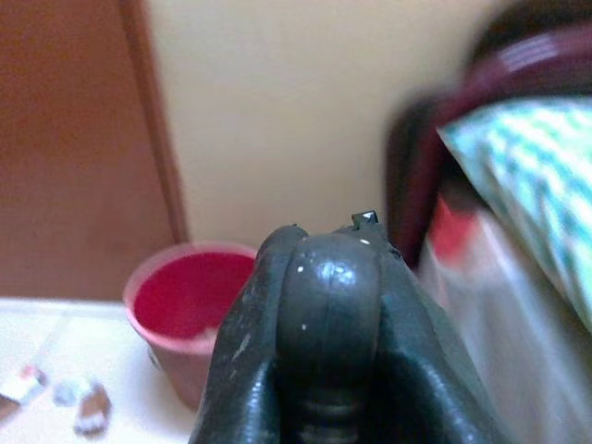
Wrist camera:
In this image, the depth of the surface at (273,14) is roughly 59.5 centimetres.
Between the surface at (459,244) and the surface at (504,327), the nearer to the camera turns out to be the surface at (504,327).
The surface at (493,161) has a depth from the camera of 45.2 centimetres.
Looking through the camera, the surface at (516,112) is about 47.2 centimetres away.
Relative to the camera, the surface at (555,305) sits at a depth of 35.2 centimetres.
